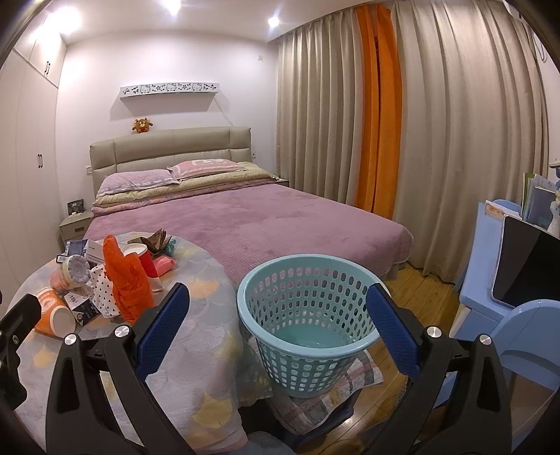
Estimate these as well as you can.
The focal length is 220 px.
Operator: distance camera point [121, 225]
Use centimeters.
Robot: Its depth is about 103.8 cm.
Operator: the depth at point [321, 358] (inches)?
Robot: Depth: 9.1 in.
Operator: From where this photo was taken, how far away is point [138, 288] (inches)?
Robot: 8.5 in, roughly.
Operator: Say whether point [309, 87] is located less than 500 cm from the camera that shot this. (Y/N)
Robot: Y.
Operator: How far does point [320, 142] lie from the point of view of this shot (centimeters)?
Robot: It's roughly 214.5 cm from the lens.
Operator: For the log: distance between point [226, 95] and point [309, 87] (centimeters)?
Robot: Best guess: 100.8 cm.
